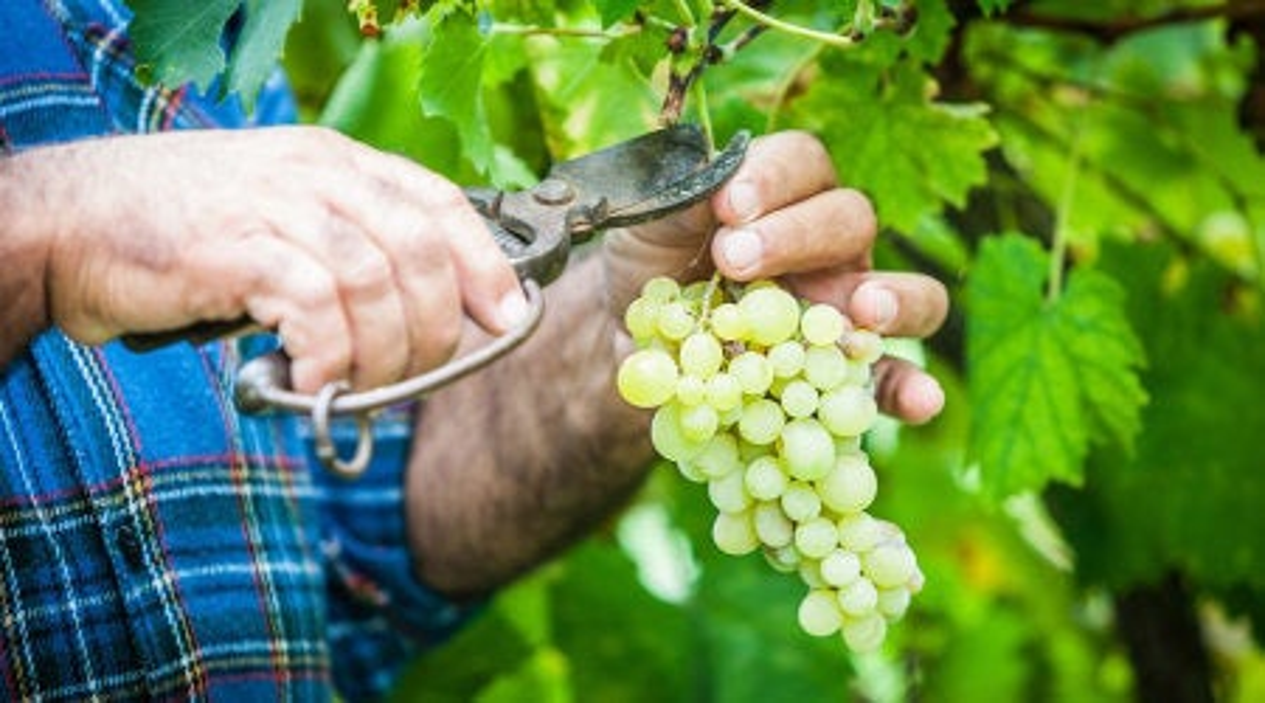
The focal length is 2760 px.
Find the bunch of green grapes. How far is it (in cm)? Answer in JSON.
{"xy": [774, 440], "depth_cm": 94.0}
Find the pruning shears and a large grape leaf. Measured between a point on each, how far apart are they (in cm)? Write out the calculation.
Pruning shears: pixel (529, 254), depth ≈ 89.7 cm
Large grape leaf: pixel (1044, 369), depth ≈ 117.3 cm
Offset across the image ≈ 21.2 cm
Depth offset = 117.3 − 89.7 = 27.6 cm
Straight-line distance = √(offset across the image² + depth offset²) = √(21.2² + 27.6²) = 34.8 cm
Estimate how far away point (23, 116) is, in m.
1.100
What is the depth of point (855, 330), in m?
0.994
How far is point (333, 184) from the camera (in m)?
0.856
